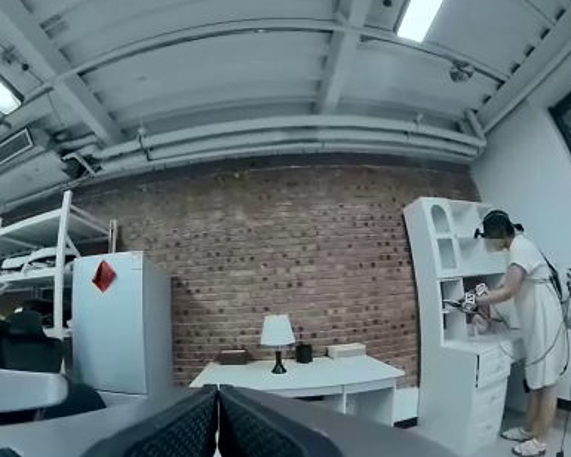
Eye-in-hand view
hey which is further back, the point at (192,376) or the point at (141,175)
A) the point at (141,175)
B) the point at (192,376)
A
From where this photo was taken, how far away is the point at (37,245)?
A) 3.76 m
B) 1.34 m
C) 2.24 m
B
Which is nearer to the camera, would you say: the point at (245,279) or the point at (392,220)?
A) the point at (245,279)
B) the point at (392,220)
A
If you stretched a string from the point at (37,245) straight to the point at (242,297), how long would it be?
A) 1.42 m
B) 0.63 m
C) 2.12 m
D) 0.94 m
C
the camera and the point at (242,297) less than 3 m apart?
A) Yes
B) No
A
